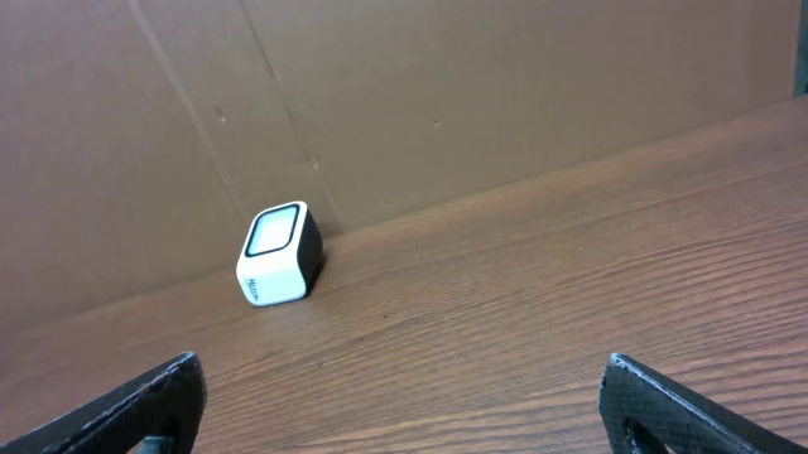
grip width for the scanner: 12cm
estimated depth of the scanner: 51cm
